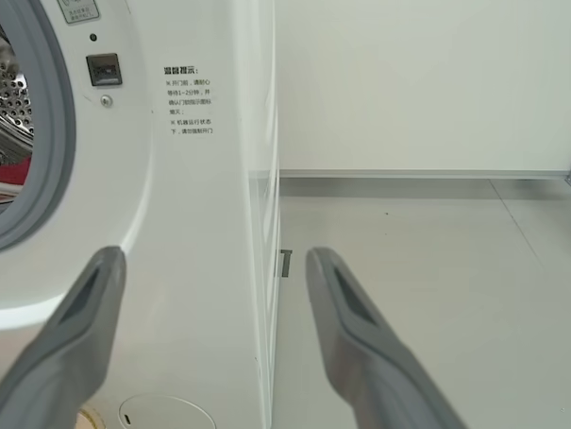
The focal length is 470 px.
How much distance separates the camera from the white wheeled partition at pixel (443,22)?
0.800 m
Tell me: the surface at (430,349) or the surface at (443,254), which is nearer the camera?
The surface at (430,349)
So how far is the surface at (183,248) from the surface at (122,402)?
0.215 m
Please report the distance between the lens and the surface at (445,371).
0.642 m
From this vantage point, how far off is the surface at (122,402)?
0.446 m
